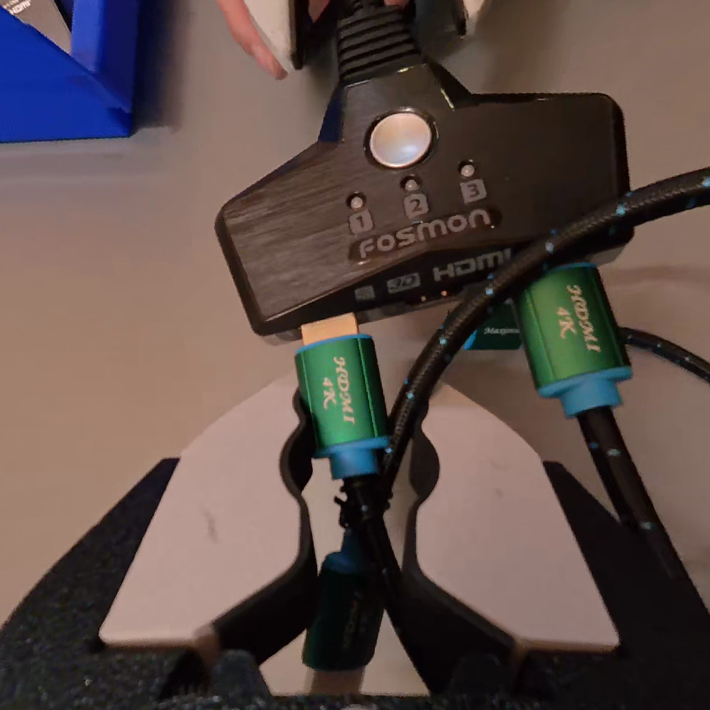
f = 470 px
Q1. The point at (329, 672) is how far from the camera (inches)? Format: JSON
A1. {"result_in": 3.9}

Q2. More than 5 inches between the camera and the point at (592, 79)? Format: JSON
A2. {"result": true}

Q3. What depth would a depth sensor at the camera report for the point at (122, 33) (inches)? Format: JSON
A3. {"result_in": 9.8}

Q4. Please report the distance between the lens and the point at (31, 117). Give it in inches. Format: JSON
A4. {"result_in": 10.4}

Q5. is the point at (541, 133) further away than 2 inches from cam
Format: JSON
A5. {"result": true}

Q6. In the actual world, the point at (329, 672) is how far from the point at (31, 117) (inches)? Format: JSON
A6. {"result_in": 11.8}

